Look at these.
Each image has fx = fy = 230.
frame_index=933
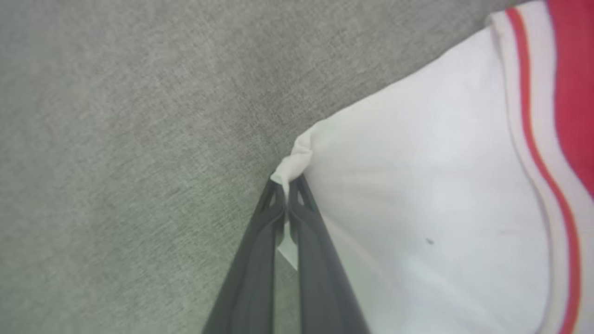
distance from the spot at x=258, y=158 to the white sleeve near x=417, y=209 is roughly 3 inches
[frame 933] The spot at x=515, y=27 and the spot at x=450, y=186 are 3 inches apart.
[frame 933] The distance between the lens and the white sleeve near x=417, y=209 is 4 inches.
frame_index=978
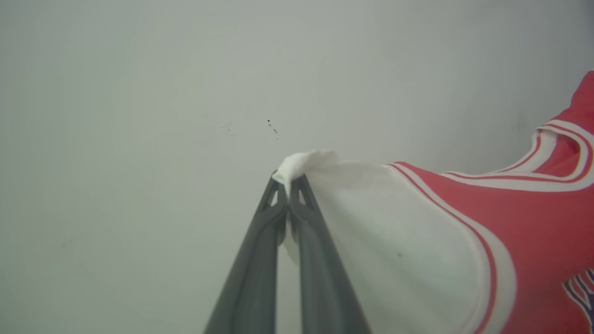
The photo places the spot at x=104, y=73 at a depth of 17 inches.
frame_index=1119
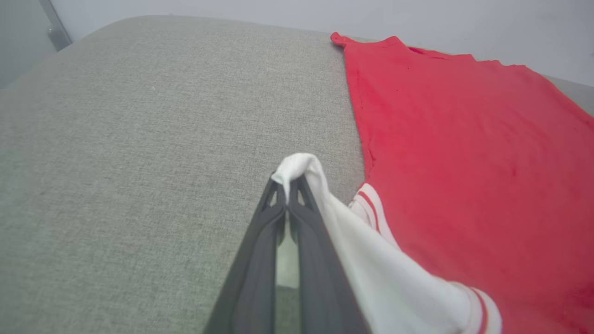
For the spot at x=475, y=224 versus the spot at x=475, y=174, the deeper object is the spot at x=475, y=174.
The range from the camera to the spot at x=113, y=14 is 23 inches.
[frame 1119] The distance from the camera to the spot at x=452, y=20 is 21 inches.
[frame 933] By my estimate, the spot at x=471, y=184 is 4 inches from the camera.
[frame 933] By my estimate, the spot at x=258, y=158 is 4 inches from the camera.
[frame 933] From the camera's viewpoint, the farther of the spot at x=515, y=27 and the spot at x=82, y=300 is the spot at x=82, y=300.
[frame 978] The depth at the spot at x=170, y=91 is 18 inches.
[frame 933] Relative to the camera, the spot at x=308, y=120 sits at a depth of 4 inches.
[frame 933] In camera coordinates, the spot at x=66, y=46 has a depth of 4 inches.
